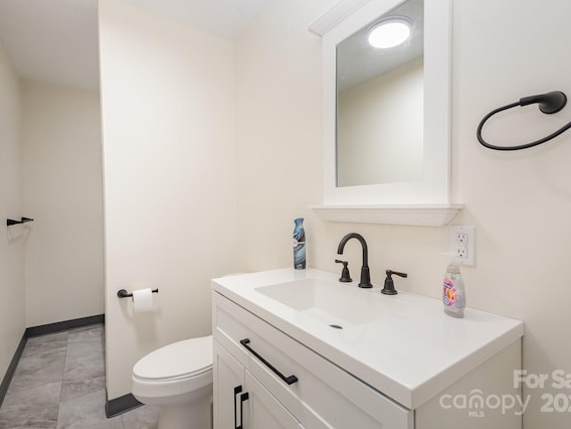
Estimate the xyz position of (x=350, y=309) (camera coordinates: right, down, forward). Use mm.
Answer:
(253, 369, 1134)

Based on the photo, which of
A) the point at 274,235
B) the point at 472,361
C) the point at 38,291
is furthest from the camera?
the point at 38,291

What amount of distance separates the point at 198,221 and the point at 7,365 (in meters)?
1.70

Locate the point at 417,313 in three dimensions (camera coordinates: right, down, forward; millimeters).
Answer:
(403, 301, 881)

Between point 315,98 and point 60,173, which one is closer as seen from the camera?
point 315,98

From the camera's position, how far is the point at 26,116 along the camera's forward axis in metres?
2.94

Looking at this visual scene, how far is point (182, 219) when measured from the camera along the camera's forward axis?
2.08 metres

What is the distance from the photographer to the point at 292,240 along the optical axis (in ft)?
5.59

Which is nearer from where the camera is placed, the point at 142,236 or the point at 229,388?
the point at 229,388

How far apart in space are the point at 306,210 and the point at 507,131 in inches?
37.6

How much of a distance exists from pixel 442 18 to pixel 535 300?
2.96 ft

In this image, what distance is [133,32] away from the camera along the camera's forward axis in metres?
1.89

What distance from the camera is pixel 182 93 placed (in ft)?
6.80

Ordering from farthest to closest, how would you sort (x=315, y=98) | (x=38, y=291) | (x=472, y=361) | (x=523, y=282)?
(x=38, y=291)
(x=315, y=98)
(x=523, y=282)
(x=472, y=361)

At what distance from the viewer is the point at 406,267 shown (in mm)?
1092

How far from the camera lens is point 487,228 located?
872 millimetres

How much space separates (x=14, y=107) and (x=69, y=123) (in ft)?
1.70

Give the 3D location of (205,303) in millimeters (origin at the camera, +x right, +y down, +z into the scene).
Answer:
(-581, 650, 2172)

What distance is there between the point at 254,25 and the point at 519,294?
212cm

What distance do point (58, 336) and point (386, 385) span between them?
11.5 feet

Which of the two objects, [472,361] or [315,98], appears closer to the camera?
[472,361]

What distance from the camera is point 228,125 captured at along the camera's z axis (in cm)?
227

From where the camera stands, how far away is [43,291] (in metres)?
3.03
